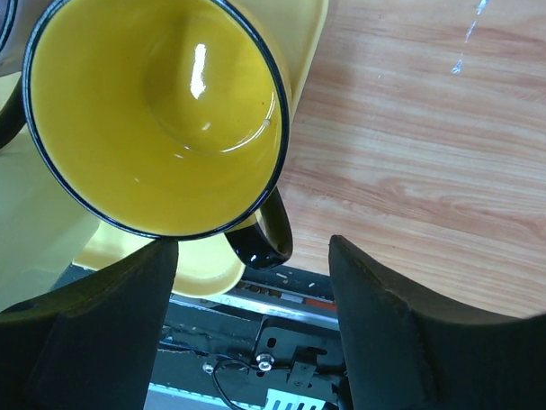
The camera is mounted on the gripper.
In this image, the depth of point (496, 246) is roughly 8.8 inches.
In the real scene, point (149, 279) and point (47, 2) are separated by 3.8 inches, point to point.
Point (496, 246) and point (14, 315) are 9.8 inches apart.
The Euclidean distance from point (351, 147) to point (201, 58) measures 3.8 inches.
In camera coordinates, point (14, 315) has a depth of 2.5 inches.
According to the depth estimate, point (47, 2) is 4.3 inches from the camera.
